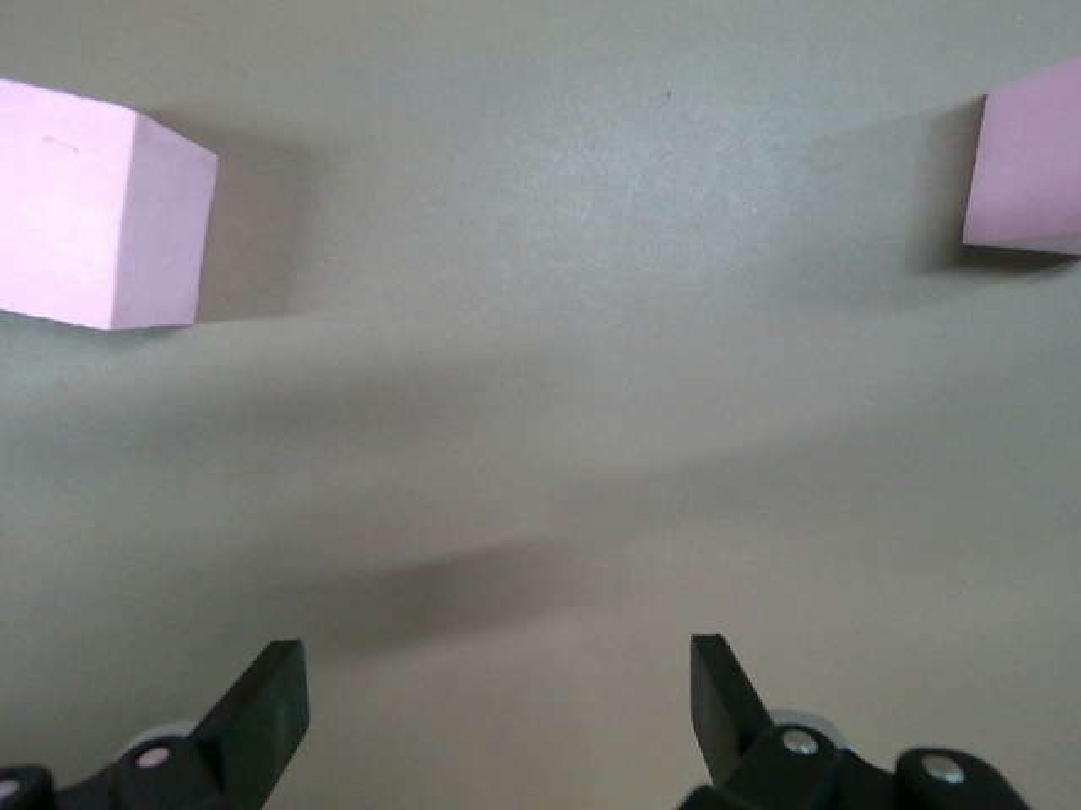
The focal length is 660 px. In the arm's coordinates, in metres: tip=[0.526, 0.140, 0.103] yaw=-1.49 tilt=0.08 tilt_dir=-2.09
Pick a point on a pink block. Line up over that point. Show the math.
Pink block: pixel (107, 193)
Going straight down, the gripper lands at: (498, 511)
Offset right in the image ≈ -0.108 m
Offset up in the image ≈ 0.117 m
Image right, in the arm's axes = (cos(yaw), sin(yaw)) = (cos(-1.49), sin(-1.49)) = (0.081, -0.997)
Image up, in the arm's axes = (-sin(yaw), cos(yaw)) = (0.997, 0.081)
Move = offset right × image right + offset up × image up = -0.108 × (0.081, -0.997) + 0.117 × (0.997, 0.081) = (0.108, 0.117) m
Target = tip + move = (0.526, 0.140) + (0.108, 0.117) = (0.634, 0.257) m
Distance to move = √(0.108² + 0.117²) = 0.159 m
Lined up already (within 0.02 m)? 0.159 ≥ 0.02, so no
